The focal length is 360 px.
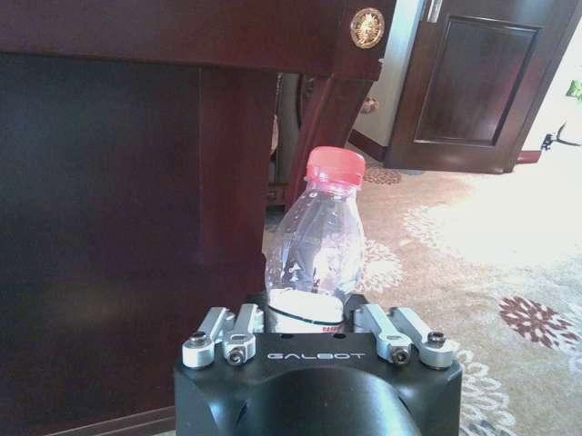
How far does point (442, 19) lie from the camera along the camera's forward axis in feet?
5.37

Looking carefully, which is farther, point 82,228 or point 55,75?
point 82,228

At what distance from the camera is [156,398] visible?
0.62 meters

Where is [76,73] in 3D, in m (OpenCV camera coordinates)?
(-0.355, -0.249, 0.596)

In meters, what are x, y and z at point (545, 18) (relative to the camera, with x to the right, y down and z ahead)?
(1.242, -0.971, 1.702)

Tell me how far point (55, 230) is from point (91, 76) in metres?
0.32

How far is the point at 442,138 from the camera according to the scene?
2002mm

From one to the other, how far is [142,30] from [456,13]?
175.5cm

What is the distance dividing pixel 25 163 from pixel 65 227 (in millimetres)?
149

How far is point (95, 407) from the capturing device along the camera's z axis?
0.58 m

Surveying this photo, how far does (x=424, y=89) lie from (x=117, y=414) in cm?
189.2

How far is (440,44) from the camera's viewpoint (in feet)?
5.58

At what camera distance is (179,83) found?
67.6cm

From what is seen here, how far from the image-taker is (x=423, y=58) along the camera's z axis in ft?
5.69

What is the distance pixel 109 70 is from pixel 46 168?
21.8 cm

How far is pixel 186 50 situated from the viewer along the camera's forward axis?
37.7cm

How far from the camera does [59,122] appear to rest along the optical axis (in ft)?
2.04

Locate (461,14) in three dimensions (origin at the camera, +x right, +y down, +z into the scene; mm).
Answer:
(809, -958, 1637)
